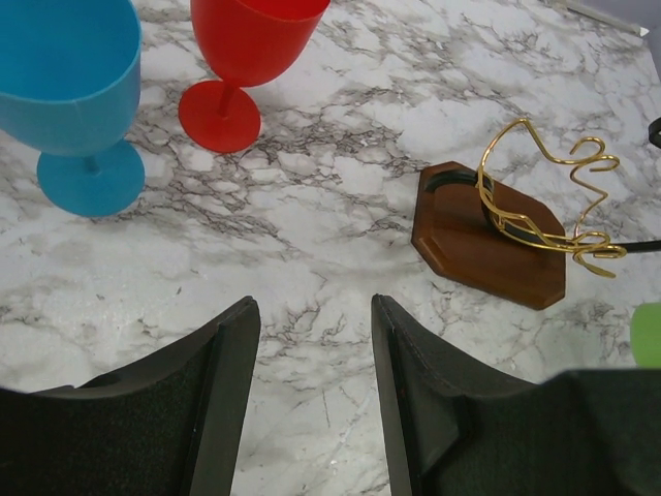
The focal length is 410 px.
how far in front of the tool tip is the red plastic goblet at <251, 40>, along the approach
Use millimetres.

The red plastic goblet at <251, 40>: 168 millimetres.

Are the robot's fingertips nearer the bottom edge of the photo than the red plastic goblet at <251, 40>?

Yes.

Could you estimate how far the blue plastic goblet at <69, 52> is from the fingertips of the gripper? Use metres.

I estimate 0.222 metres.

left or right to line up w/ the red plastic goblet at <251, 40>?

left

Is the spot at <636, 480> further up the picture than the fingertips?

No.

